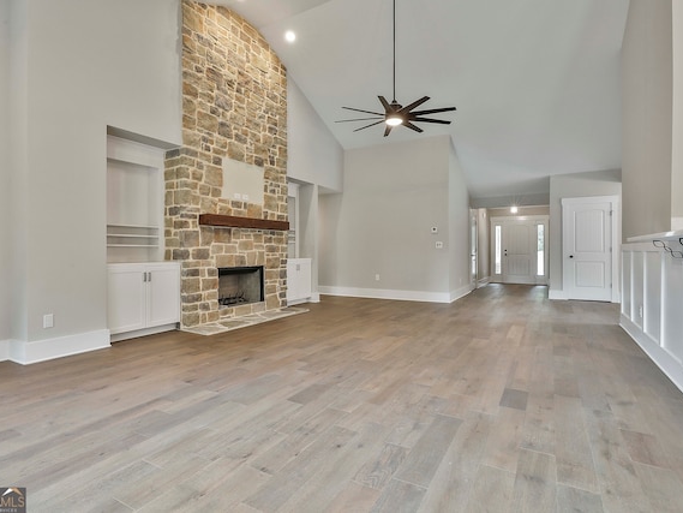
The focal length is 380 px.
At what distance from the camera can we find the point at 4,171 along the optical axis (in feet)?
11.5

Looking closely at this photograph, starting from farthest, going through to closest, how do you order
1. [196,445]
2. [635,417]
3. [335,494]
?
[635,417]
[196,445]
[335,494]

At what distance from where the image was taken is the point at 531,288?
34.1 ft

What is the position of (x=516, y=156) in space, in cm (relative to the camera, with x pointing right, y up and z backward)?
(364, 207, -789)

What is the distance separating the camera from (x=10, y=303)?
11.6 feet

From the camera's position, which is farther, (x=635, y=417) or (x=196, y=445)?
(x=635, y=417)

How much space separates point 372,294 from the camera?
8.24 meters

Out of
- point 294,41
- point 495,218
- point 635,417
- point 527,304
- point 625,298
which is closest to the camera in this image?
point 635,417

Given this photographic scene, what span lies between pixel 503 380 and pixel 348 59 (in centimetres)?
552

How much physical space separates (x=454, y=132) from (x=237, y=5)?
4.39 meters

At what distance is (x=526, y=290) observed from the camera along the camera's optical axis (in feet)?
33.1

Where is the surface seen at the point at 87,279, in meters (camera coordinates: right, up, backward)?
(-2.67, -0.24, -3.88)

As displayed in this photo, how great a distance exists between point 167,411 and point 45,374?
1553mm

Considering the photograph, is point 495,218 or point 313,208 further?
point 495,218

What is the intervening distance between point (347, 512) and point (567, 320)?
5.41 m

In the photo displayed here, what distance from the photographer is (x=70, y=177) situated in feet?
12.3

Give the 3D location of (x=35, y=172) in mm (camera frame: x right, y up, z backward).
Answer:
(-2883, 791, -3472)

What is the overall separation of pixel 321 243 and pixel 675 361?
6816 mm

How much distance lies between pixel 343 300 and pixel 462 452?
19.0 feet

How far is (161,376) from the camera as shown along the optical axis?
3.07 meters

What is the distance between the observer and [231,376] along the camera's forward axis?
3.07 meters

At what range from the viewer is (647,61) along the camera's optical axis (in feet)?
12.7

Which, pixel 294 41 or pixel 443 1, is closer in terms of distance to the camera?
pixel 443 1
